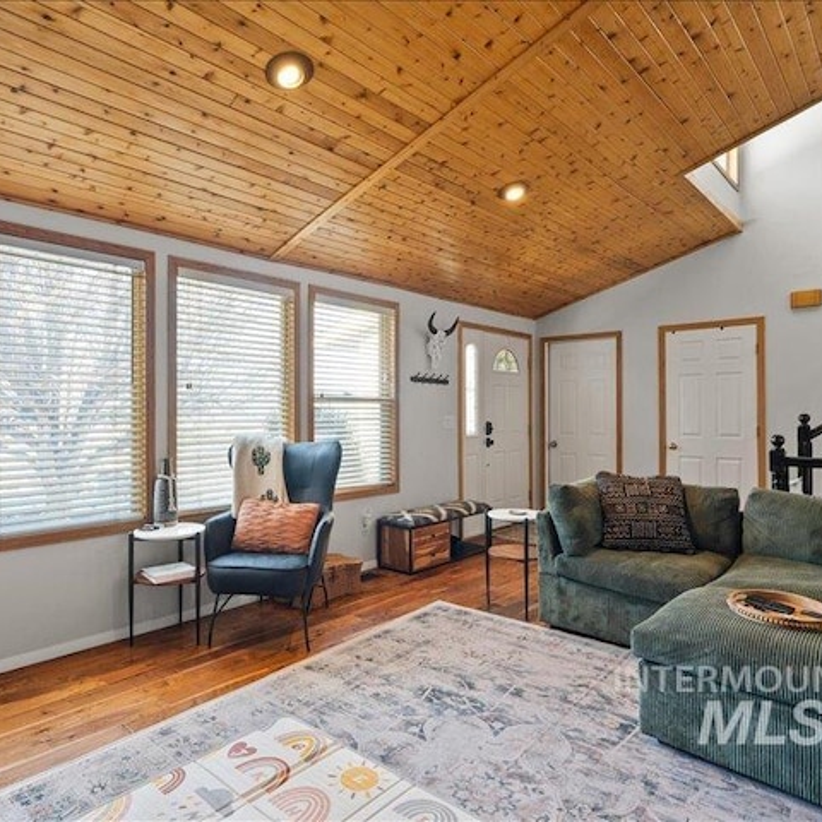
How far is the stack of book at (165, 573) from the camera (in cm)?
328.7
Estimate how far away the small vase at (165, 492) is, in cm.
341.4
